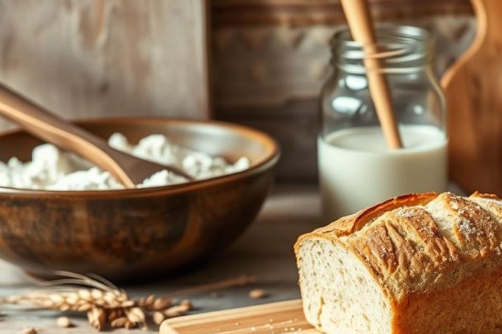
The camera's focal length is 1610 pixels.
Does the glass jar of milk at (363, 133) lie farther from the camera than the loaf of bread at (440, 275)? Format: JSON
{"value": true}

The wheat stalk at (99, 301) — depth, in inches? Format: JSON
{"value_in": 44.3}

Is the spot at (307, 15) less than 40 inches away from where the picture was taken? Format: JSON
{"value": false}

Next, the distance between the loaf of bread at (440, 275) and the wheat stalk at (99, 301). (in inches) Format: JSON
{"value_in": 10.5}

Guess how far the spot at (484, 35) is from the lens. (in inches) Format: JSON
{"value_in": 53.8}

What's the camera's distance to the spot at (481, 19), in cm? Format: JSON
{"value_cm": 136.6}

